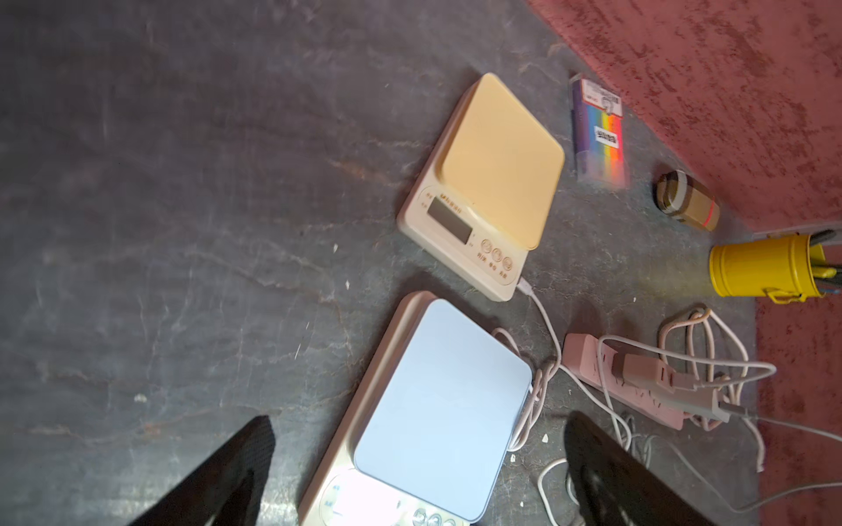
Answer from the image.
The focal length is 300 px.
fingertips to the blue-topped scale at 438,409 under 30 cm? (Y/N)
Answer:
Y.
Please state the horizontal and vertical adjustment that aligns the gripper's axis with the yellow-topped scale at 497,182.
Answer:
You'd move 7.5 cm right and 2.4 cm up.
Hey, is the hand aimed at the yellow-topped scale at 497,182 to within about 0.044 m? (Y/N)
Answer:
N.
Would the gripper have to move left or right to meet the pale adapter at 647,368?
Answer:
The answer is right.
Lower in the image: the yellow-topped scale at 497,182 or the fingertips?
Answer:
In the image, the fingertips appear lower than the yellow-topped scale at 497,182.
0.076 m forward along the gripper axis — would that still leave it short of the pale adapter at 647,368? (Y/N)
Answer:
Y.
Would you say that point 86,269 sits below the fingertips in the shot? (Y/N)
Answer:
N.
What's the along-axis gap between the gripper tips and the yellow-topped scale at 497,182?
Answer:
21.6 cm ahead.
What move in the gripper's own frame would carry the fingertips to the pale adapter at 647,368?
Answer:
Shift 24.3 cm right, 14.8 cm down and 16.8 cm forward.
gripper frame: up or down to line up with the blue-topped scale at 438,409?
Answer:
Move the gripper down.
